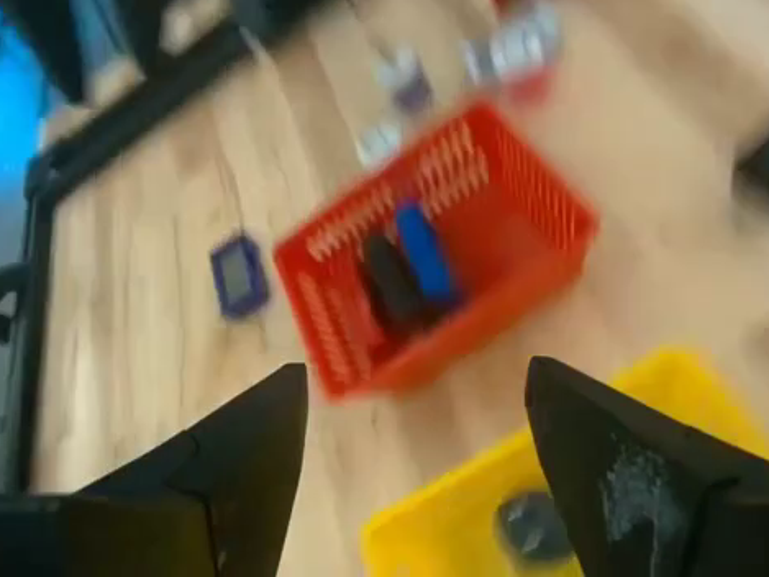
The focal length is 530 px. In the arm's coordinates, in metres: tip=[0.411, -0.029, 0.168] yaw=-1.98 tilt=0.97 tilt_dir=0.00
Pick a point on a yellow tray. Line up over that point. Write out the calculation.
Yellow tray: pixel (430, 538)
Spot straight below the gripper: (591, 490)
Gap right in the picture ≈ -0.074 m
Gap up in the picture ≈ -0.019 m
Picture right, in the arm's axes = (cos(yaw), sin(yaw)) = (cos(-1.98), sin(-1.98)) = (-0.398, -0.917)
Picture up, in the arm's axes = (-sin(yaw), cos(yaw)) = (0.917, -0.398)
Move = gap right × picture right + gap up × picture up = -0.074 × (-0.398, -0.917) + (-0.019) × (0.917, -0.398) = (0.012, 0.075) m
New position = tip + move = (0.411, -0.029) + (0.012, 0.075) = (0.423, 0.046) m
Length of the move = √(0.012² + 0.075²) = 0.076 m
Lined up before moving (within 0.02 m)? 0.076 ≥ 0.02, so no
